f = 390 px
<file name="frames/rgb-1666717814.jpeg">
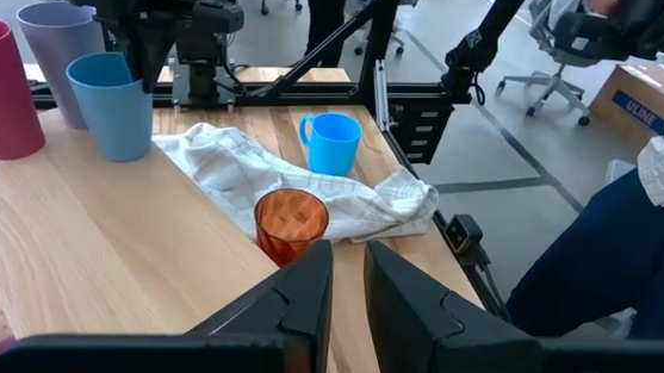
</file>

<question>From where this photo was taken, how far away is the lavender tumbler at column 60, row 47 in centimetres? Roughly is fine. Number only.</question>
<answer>39</answer>
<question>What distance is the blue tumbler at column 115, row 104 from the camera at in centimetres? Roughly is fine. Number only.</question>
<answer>38</answer>
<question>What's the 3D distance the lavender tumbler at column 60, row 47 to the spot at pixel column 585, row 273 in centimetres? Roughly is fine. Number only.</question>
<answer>94</answer>
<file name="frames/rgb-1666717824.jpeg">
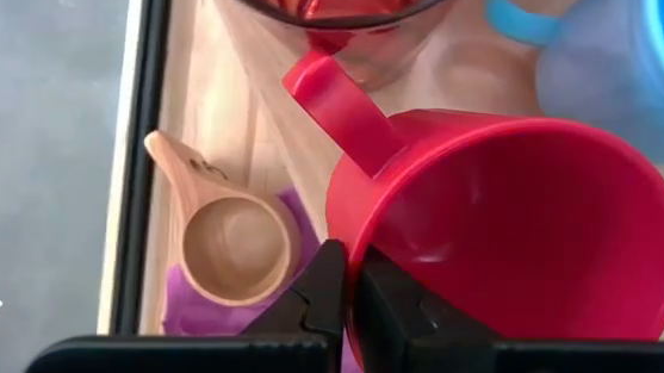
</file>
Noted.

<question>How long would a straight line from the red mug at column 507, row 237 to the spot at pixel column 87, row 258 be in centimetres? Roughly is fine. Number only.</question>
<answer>147</answer>
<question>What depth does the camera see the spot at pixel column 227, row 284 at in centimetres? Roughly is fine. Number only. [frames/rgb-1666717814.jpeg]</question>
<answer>34</answer>
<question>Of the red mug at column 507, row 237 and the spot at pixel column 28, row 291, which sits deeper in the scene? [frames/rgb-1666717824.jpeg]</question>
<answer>spot at pixel column 28, row 291</answer>
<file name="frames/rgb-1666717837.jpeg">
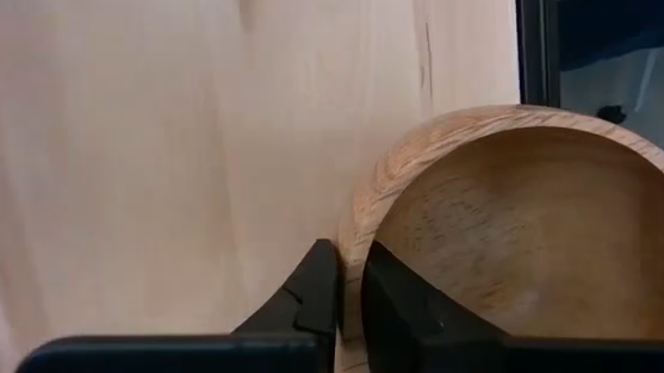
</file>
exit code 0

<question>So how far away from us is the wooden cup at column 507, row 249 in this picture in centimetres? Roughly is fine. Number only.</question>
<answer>13</answer>
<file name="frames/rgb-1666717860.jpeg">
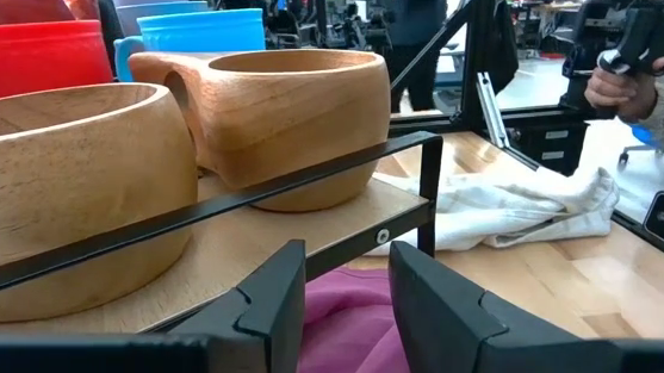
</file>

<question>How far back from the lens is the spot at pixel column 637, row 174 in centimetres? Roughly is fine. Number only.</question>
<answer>269</answer>
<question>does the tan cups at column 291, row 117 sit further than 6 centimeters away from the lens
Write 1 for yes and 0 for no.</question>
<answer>1</answer>
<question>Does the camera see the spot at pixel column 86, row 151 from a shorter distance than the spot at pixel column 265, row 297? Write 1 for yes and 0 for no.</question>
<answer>0</answer>
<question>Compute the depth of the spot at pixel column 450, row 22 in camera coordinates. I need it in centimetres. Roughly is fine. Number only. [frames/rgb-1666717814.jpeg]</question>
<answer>410</answer>
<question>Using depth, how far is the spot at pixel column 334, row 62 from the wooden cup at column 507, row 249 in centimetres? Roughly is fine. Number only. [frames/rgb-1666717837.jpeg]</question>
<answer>9</answer>
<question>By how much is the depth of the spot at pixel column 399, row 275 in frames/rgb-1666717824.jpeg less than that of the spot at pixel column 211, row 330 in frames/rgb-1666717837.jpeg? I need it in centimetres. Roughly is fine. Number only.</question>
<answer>7</answer>
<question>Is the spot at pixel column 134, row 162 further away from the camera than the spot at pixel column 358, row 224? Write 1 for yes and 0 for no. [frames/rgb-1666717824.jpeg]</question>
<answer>1</answer>
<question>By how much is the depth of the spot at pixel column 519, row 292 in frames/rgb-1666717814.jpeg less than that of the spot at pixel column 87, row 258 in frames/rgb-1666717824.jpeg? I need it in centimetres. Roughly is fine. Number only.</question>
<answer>29</answer>
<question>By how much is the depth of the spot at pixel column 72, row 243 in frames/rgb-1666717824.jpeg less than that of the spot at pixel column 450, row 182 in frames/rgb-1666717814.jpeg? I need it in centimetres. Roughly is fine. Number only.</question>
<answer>84</answer>
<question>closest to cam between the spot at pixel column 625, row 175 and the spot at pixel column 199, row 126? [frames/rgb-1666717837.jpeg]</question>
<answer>spot at pixel column 625, row 175</answer>
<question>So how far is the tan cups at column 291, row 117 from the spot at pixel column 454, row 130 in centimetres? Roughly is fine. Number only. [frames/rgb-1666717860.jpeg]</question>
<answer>68</answer>
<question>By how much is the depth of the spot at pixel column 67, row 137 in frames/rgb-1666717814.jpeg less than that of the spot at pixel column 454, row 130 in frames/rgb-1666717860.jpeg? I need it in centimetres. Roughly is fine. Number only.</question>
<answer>32</answer>
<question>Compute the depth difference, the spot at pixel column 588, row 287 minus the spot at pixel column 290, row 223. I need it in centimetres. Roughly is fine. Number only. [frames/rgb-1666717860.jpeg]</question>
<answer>18</answer>
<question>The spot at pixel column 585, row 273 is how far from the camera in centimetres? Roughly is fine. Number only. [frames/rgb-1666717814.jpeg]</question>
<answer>78</answer>
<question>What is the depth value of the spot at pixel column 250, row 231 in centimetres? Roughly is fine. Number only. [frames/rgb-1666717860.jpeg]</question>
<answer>15</answer>
